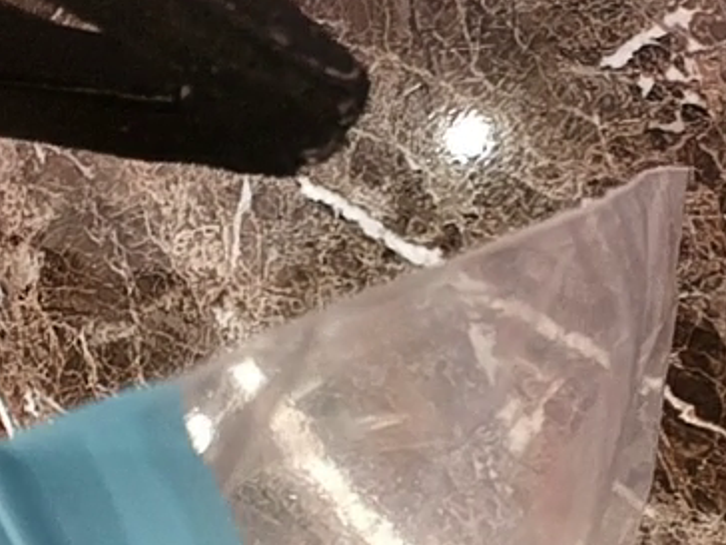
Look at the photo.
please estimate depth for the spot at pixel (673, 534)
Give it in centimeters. It's about 18.5 cm away.
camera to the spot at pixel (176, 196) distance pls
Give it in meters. Roughly 0.271 m from the viewpoint.
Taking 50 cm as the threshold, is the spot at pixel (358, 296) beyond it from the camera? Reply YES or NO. NO
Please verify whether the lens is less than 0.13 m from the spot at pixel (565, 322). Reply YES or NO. NO
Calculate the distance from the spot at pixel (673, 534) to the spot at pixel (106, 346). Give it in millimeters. The distance is about 228 mm.
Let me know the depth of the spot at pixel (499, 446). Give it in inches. Close to 7.9 in.
